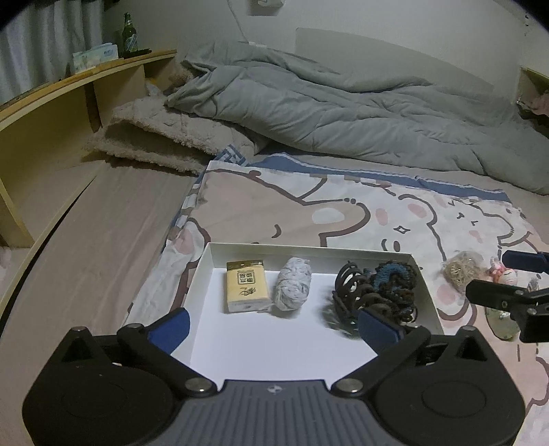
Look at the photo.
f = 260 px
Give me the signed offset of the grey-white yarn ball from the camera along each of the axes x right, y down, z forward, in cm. (2.2, 4.7, 31.3)
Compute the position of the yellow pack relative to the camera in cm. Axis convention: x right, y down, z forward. (-3.6, 4.6, 33.6)
